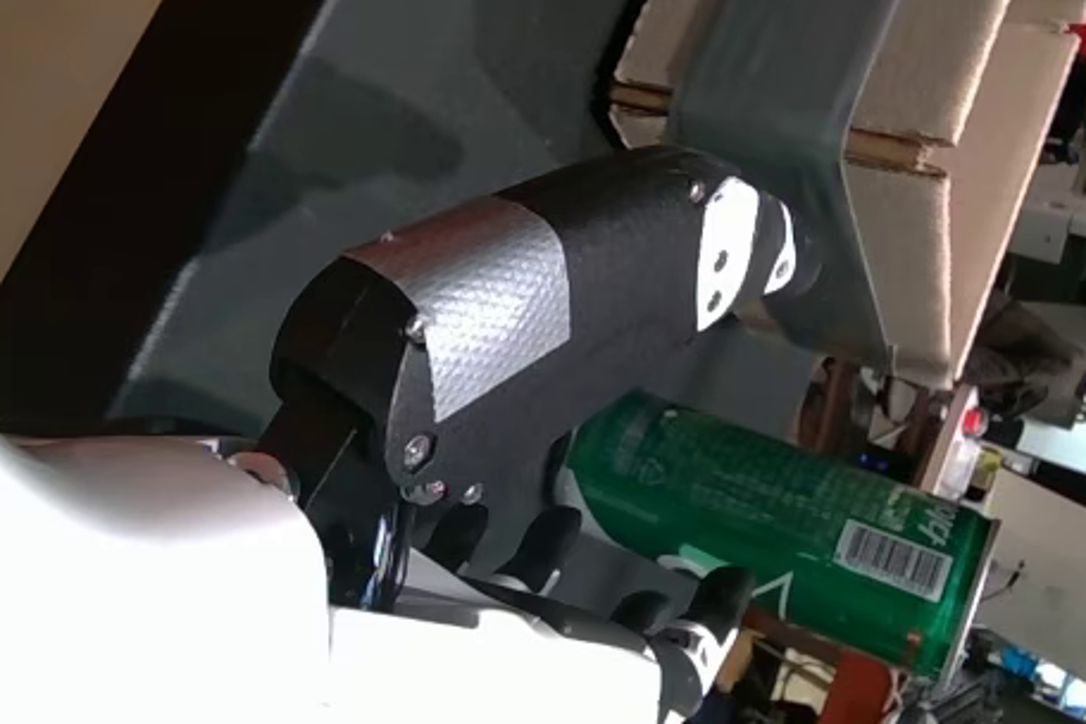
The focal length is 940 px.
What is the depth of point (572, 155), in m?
0.256
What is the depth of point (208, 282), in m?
0.162
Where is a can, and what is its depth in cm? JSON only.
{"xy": [784, 522], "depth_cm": 26.6}
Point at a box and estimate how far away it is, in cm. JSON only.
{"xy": [903, 10], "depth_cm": 22.3}
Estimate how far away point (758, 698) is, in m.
1.763
